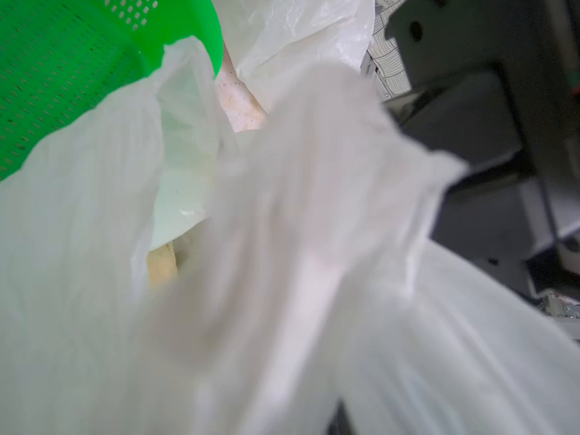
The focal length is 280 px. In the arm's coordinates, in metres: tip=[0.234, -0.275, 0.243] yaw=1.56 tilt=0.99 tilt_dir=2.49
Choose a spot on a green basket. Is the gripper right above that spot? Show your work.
Green basket: at (43, 19)
Going straight down, the gripper lands at: (114, 290)
Error right in the image ≈ -0.088 m
Error up in the image ≈ 0.217 m
Image right, in the arm's axes = (cos(yaw), sin(yaw)) = (cos(1.56), sin(1.56)) = (0.011, 1.000)
Image up, in the arm's axes = (-sin(yaw), cos(yaw)) = (-1.000, 0.011)
Move = error right · image right + error up · image up = -0.088 · (0.011, 1.000) + 0.217 · (-1.000, 0.011) = (-0.218, -0.086) m
New position = tip + move = (0.234, -0.275) + (-0.218, -0.086) = (0.016, -0.361) m
Distance to move = √((-0.218)² + (-0.086)²) = 0.234 m
Lined up (within 0.02 m)? 0.234 ≥ 0.02, so no
